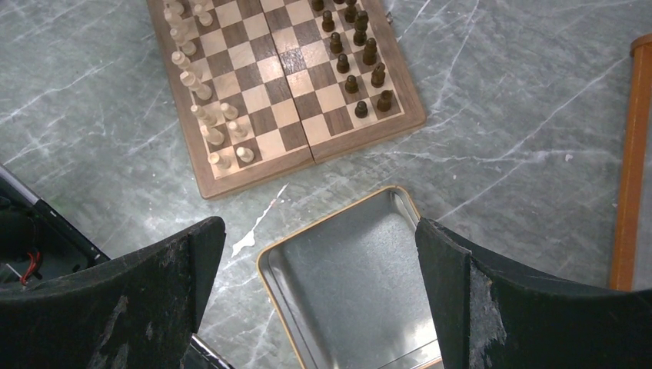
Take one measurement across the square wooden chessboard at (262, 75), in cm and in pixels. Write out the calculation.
Physical span ≈ 28.5 cm
Edges: (175, 100), (394, 38)
Span in the image = √((394 − 175)² + (100 − 38)²) = 228 px
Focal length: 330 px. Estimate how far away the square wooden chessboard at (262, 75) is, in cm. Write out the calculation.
Distance from the camera = focal length × physical span ÷ span in the image = 330 × 28.5 ÷ 228 = 41.2 cm
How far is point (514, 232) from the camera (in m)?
0.399
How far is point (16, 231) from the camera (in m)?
0.389
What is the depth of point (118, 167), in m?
0.439
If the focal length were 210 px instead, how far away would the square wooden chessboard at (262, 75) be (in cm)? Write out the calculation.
Distance from the camera = focal length × physical span ÷ span in the image = 210 × 28.5 ÷ 228 = 26.2 cm
